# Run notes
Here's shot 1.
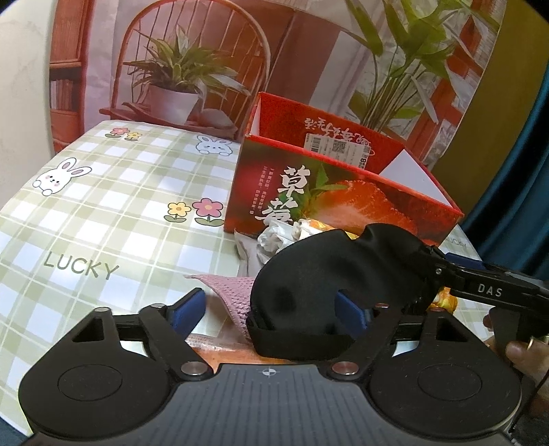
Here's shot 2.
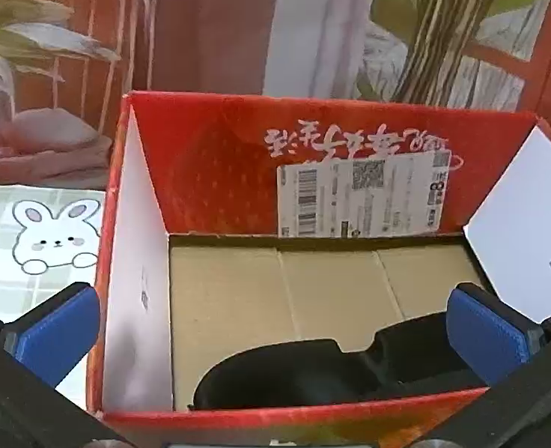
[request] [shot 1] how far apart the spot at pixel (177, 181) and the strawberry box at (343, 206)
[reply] 0.23 metres
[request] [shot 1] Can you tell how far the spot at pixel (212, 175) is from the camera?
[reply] 0.38 metres
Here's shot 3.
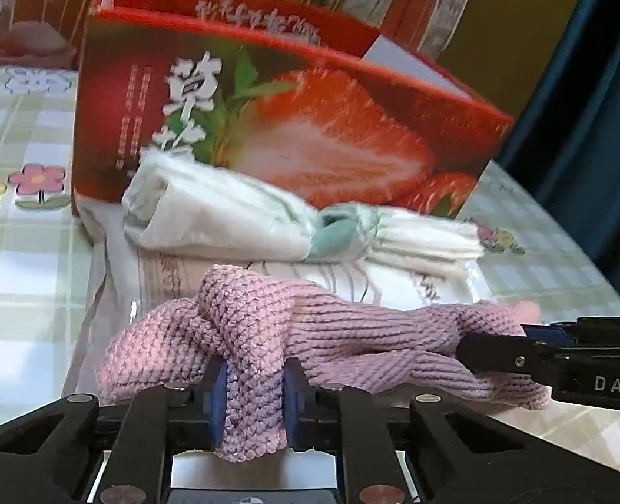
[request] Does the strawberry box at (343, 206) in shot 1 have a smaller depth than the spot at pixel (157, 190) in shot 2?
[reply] Yes
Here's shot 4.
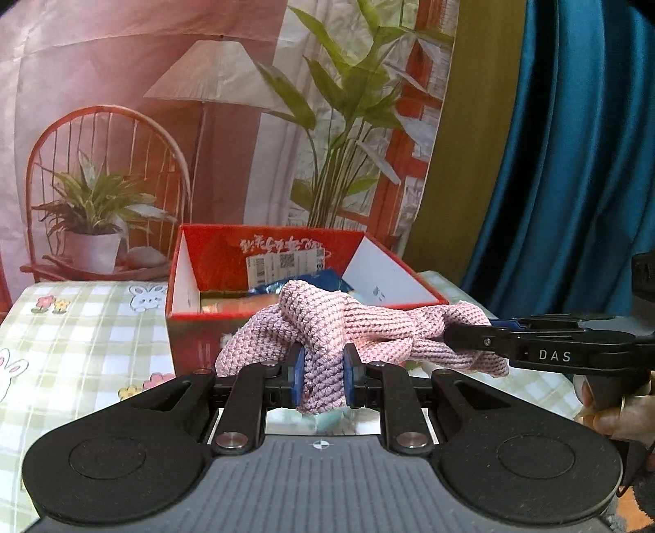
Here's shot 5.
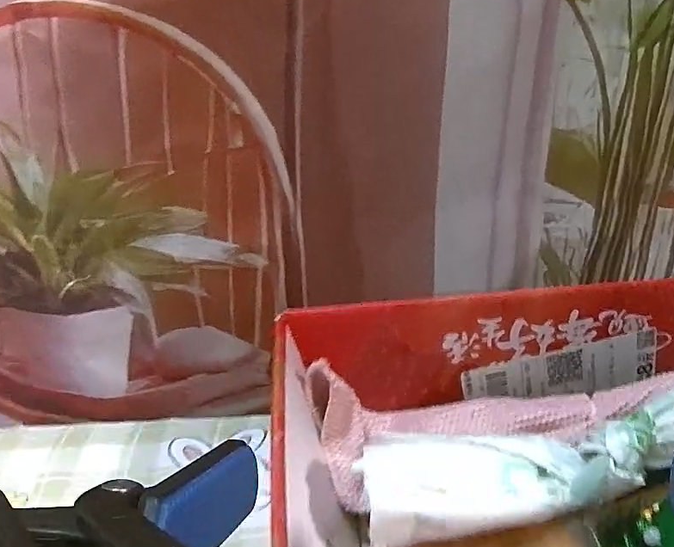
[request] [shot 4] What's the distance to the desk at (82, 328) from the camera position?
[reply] 0.33 metres
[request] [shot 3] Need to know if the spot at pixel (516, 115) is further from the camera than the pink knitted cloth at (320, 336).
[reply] Yes
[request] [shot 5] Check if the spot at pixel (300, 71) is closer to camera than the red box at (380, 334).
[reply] No
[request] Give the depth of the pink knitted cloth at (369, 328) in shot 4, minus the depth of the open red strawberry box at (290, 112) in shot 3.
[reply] -0.08 metres
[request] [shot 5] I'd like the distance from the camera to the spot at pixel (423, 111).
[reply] 0.45 metres
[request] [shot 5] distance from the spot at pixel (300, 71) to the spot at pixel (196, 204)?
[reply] 0.12 metres
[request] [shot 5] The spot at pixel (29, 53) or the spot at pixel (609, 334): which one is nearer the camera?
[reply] The spot at pixel (609, 334)
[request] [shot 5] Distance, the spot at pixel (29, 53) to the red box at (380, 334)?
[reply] 0.33 metres
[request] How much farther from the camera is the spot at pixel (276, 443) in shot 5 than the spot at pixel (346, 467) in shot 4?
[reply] 0.22 metres
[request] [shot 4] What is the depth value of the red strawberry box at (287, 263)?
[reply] 0.48 metres
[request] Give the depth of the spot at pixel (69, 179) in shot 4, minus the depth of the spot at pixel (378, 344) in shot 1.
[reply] 0.34 metres
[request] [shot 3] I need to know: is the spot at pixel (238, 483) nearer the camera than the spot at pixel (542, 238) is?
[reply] Yes
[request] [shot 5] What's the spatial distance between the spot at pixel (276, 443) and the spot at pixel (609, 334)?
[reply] 0.21 metres
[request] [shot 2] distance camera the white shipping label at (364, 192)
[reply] 0.39 metres
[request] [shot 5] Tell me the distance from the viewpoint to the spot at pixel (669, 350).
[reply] 0.37 metres
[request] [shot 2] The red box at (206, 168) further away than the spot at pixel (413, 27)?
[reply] No
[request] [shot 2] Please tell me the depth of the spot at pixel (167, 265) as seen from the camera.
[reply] 0.37 metres
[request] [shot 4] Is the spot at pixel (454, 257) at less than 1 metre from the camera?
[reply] Yes
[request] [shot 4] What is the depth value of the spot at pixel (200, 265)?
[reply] 0.43 metres
